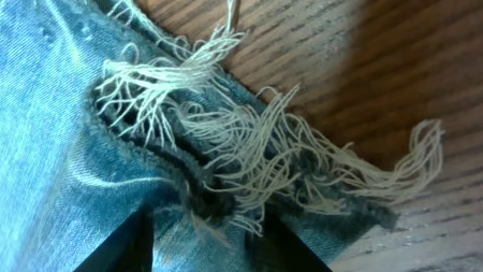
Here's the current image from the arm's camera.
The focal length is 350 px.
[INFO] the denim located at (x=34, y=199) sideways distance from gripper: 0.07 m left
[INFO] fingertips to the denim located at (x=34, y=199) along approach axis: 0.04 m
